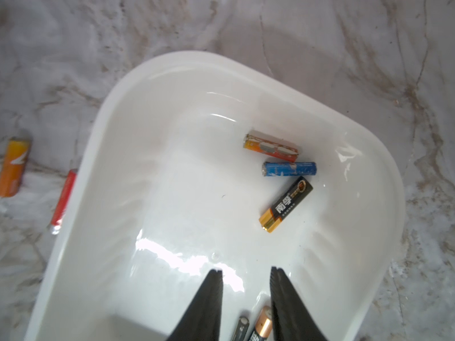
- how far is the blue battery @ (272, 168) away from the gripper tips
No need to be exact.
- 3 inches
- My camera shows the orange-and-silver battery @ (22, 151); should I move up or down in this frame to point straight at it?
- Up
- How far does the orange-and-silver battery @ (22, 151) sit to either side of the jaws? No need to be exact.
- Left: 7 inches
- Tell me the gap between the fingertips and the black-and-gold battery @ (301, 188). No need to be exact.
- 3 inches
